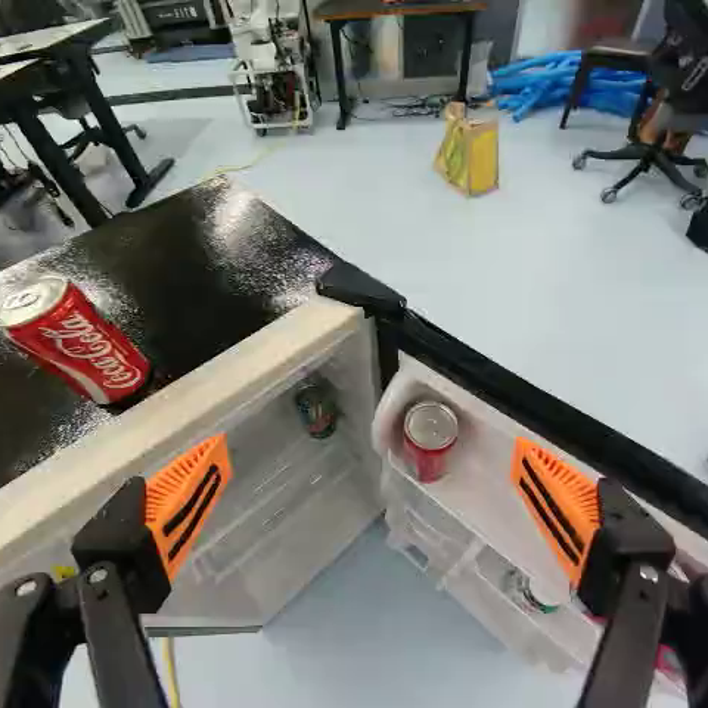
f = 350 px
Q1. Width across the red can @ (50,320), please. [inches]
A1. 2.2 in

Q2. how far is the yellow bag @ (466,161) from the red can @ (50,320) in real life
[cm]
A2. 208.4 cm

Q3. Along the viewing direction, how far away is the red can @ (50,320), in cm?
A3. 23.9 cm

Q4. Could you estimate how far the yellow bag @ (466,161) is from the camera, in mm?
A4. 1870 mm

